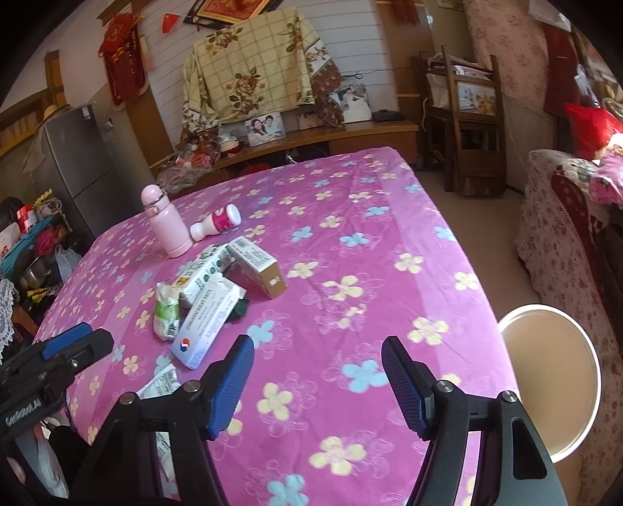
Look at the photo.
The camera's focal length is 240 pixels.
What is the distance between the camera and the gold-ended rectangular box near 257,266, in cm? Roughly is fine.
=> I'd say 28 cm.
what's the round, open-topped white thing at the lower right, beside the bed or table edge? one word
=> Bucket
By what amount is the point at 202,144 deeper than the point at 385,232, in cm? Roughly is fine.
=> 94 cm more distance.
Checking: how far is the point at 385,232 from the point at 221,194, in cm? Roughly is fine.
=> They're about 56 cm apart.
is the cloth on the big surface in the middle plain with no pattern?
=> No, it has a flower print.
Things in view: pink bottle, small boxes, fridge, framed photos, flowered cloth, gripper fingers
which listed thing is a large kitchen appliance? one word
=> Fridge
